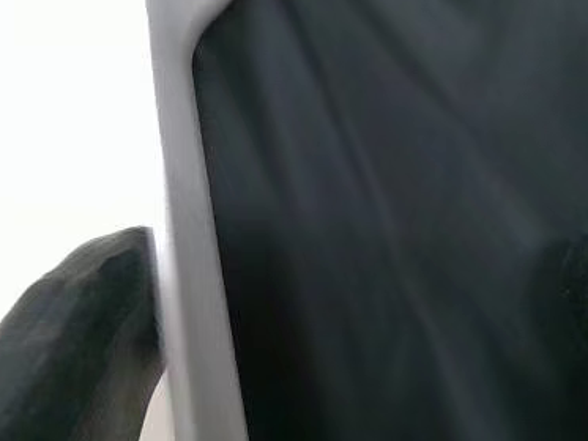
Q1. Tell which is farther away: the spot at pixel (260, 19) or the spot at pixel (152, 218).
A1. The spot at pixel (260, 19)

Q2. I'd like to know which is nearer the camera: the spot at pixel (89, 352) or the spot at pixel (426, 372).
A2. The spot at pixel (89, 352)

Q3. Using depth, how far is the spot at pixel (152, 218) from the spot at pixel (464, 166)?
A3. 56 millimetres

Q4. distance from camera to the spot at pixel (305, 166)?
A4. 121 millimetres

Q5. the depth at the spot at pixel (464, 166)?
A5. 114 millimetres

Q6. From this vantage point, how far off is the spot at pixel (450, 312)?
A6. 108 millimetres

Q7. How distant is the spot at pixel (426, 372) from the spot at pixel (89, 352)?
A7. 58 millimetres

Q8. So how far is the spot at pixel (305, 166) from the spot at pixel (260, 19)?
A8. 34 millimetres

